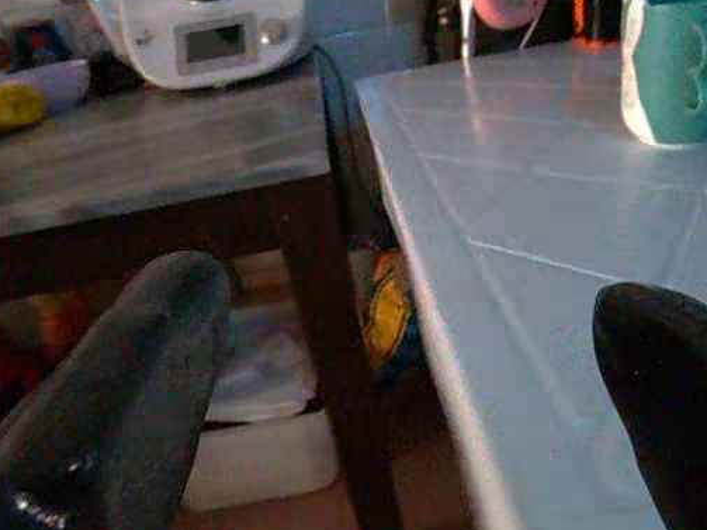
The picture puts pixel (661, 191) at a depth of 32.1 centimeters.
The picture puts pixel (503, 309) at a depth of 24.9 centimeters.
The picture puts pixel (578, 152) at a depth of 39.5 centimeters.
The picture puts pixel (79, 276) at a depth of 52.0 centimeters.
The picture puts pixel (219, 239) at a depth of 51.8 centimeters.
The picture puts pixel (640, 92) at a depth of 36.2 centimeters.
In this image, the depth of pixel (343, 401) is roughly 63.1 centimeters.
A straight line from pixel (79, 276) to pixel (661, 191) would be 47.0 centimeters long.
